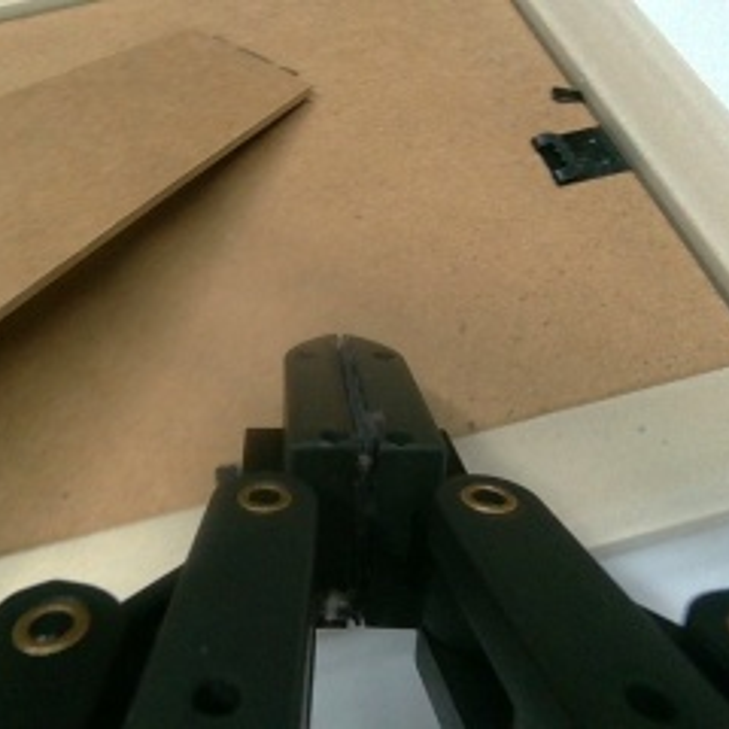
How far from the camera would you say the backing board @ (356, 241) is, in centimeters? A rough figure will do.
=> The backing board @ (356, 241) sits about 16 cm away.
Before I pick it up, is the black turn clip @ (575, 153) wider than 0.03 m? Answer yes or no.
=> no
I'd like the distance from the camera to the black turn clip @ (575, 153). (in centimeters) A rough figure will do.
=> It's 17 cm away.
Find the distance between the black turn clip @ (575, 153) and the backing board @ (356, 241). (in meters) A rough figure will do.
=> Looks like 0.06 m.
